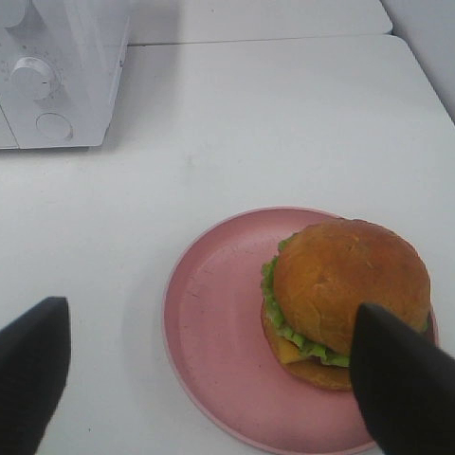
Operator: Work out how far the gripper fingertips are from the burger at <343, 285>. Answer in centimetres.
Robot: 18.8 centimetres
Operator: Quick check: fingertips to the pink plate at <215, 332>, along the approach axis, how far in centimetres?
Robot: 21.0 centimetres
